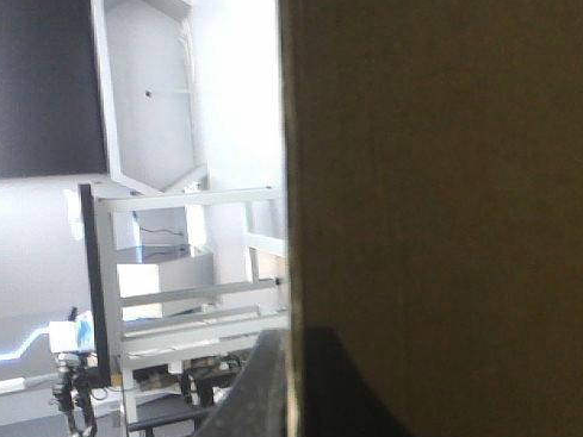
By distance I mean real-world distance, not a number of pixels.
Between the spot at <173, 330> and the spot at <148, 24>, the distance is 3.18 m.
The camera sees the spot at <173, 330> at a depth of 2.98 m.
Measured in 3D, the distance from the spot at <270, 262> to the spot at <157, 381> is 0.94 m.
As far as I can tell, the spot at <138, 244> is 5.30 m from the camera.
